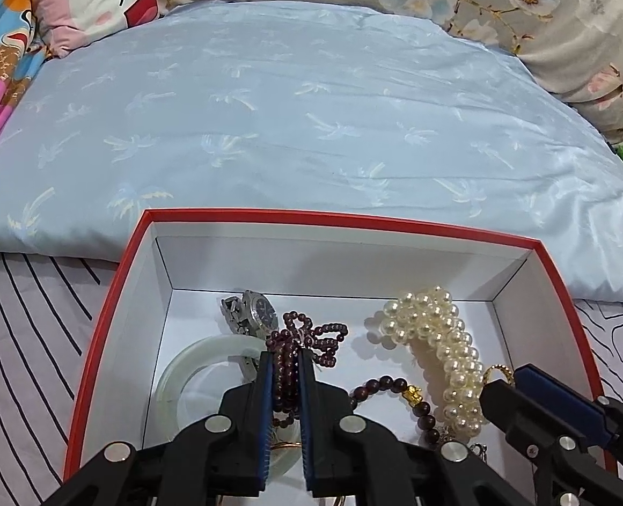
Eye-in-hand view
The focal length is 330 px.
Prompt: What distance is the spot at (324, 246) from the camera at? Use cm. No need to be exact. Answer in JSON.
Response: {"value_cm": 17}

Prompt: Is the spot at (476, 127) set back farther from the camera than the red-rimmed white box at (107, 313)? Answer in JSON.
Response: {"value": true}

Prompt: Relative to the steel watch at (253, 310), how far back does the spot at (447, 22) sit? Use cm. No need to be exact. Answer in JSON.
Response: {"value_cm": 54}

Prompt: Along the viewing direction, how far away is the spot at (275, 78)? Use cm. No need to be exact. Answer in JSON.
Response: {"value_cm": 33}

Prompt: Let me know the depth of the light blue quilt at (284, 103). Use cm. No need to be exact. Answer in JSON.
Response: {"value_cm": 29}

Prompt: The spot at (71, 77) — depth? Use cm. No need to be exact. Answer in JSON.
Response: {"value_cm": 32}

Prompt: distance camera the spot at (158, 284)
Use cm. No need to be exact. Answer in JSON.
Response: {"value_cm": 16}

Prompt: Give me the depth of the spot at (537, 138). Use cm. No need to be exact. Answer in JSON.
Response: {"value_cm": 40}

